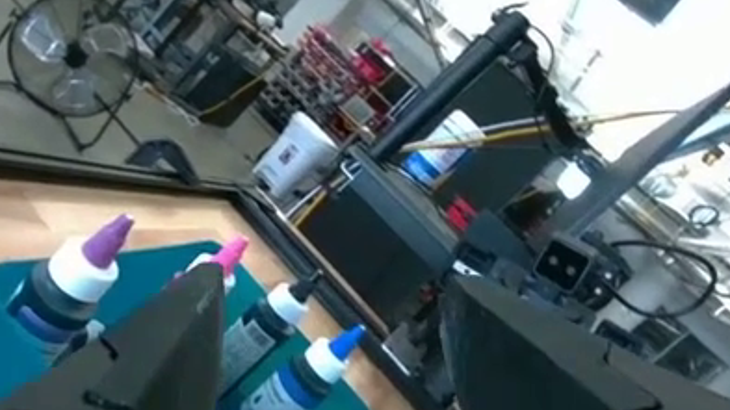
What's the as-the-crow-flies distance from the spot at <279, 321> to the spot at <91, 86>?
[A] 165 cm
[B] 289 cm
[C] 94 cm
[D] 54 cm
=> B
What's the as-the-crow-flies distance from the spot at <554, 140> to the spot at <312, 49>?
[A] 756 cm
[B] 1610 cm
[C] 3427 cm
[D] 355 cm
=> D
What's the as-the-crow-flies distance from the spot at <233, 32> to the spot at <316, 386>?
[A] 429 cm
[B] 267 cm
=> A
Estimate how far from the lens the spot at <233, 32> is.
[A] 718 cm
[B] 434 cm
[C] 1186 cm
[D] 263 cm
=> B
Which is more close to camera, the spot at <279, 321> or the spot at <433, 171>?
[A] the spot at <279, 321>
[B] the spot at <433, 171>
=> A
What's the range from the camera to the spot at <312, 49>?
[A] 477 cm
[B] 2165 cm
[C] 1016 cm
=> A
